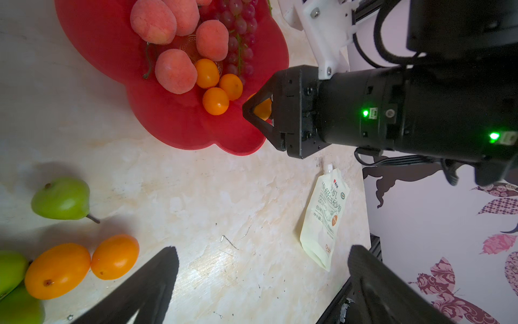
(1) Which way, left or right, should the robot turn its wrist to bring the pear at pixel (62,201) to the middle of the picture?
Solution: left
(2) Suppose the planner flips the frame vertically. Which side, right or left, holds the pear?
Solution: left
